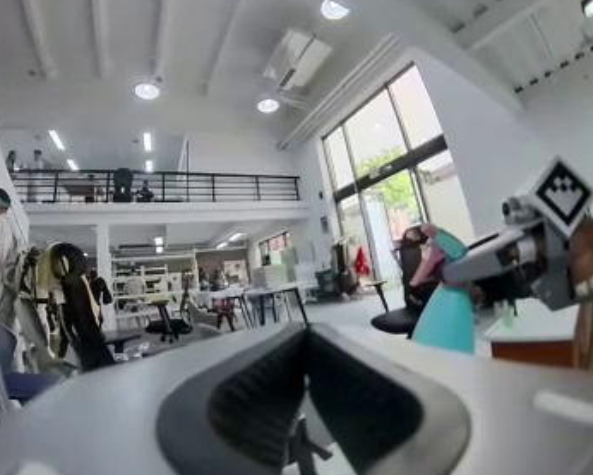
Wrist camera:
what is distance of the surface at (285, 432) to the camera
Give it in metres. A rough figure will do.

0.1 m

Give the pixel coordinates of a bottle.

(444, 314)

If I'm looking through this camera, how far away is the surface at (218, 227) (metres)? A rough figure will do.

7.2 m

